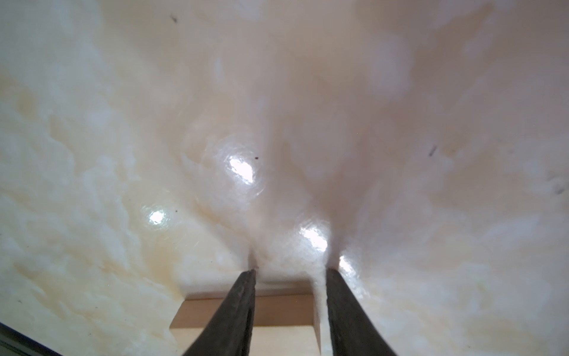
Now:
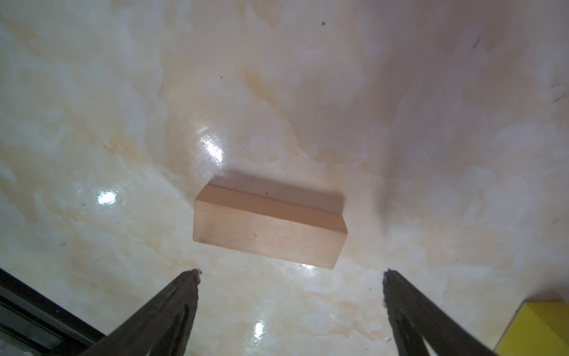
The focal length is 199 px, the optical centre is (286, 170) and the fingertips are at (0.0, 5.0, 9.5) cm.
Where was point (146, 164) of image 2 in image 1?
[135, 277]
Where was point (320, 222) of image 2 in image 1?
[291, 318]
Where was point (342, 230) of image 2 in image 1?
[310, 322]
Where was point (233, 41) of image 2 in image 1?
[178, 183]
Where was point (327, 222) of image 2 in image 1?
[297, 315]
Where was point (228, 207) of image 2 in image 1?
[202, 327]
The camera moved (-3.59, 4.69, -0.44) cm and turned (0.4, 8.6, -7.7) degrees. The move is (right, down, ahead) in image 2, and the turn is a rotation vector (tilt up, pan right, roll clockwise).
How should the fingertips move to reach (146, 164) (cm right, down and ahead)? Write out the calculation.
Same point in image 1: (135, 277)
Lens distortion: small
With the camera's turn undone = (135, 277) rotated by (-0.4, -8.6, 7.7) degrees = (65, 268)
Shift in y = 268 - 164 = 104 px
Pixels from centre = 268 - 170 = 98 px
Depth = (focal length * move down - pixels from centre * move ahead) / shift = (199 * 4.69 - 98 * (-0.44)) / 104 = (933.31 - (-43.12)) / 104 = 976.43 / 104 = 9.4 cm
Right of the camera = (x - centre x) * depth / focal length = (146 - 286) * 9.4 / 199 = -6.6 cm
Down from the camera = (y - centre y) * depth / focal length = (164 - 170) * 9.4 / 199 = -0.3 cm
From the fingertips = (right, down, depth) - fingertips = (-6.6, -0.3, 9.4) - (0.0, 5.0, 9.5) = (-6.6, -5.3, -0.1) cm
Between the fingers? no
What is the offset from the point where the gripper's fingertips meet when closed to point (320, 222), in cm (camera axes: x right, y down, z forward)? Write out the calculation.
Same point in image 1: (291, 318)
Lens distortion: small
With the camera's turn undone = (291, 318) rotated by (-0.4, -8.6, 7.7) degrees = (241, 320)
Shift in y = 320 - 222 = 98 px
Pixels from centre = 320 - 170 = 150 px
Depth = (focal length * move down - pixels from centre * move ahead) / shift = (199 * 4.69 - 150 * (-0.44)) / 98 = (933.31 - (-66)) / 98 = 999.31 / 98 = 10.2 cm
Right of the camera ≈ 1.7 cm
Down from the camera ≈ 2.5 cm
From the fingertips = (right, down, depth) - fingertips = (1.7, 2.5, 10.2) - (0.0, 5.0, 9.5) = (1.7, -2.5, 0.7) cm
Between the fingers? no
